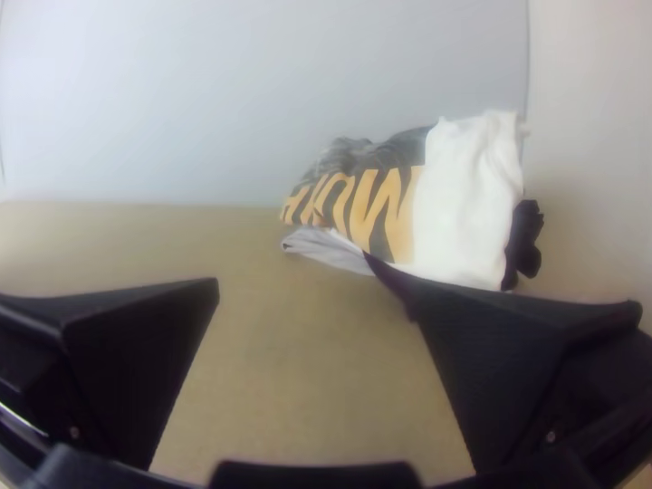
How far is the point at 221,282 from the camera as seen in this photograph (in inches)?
13.69

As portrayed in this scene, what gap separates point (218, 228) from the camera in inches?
18.83

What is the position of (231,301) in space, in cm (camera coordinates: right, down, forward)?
(-10.0, 6.2, 31.9)

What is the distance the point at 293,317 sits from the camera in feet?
0.995

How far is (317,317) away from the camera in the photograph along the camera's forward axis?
305mm

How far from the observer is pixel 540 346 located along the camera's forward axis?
4.9 centimetres

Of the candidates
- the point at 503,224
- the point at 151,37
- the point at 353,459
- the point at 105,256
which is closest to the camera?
the point at 353,459

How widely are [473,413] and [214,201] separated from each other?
2.563 feet

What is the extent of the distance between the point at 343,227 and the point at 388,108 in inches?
18.28

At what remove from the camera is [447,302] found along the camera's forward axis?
3.28 inches

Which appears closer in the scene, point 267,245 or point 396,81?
point 267,245

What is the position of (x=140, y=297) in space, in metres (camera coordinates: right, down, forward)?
(-0.040, 0.013, 0.058)

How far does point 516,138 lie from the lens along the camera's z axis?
0.839 ft

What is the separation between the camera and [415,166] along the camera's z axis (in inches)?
11.40

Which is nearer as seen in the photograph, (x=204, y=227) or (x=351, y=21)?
(x=204, y=227)

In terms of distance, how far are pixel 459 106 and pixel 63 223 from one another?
92.3 centimetres

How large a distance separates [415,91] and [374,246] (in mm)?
521

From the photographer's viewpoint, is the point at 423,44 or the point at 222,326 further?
the point at 423,44

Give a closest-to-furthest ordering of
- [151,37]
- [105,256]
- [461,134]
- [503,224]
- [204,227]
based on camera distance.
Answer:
[503,224] < [461,134] < [105,256] < [204,227] < [151,37]

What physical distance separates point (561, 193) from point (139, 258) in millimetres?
959

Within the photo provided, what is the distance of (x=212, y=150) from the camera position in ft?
2.301

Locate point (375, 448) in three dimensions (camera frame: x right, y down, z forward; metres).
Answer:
(0.034, 0.141, 0.177)

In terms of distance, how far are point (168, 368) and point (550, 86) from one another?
911mm
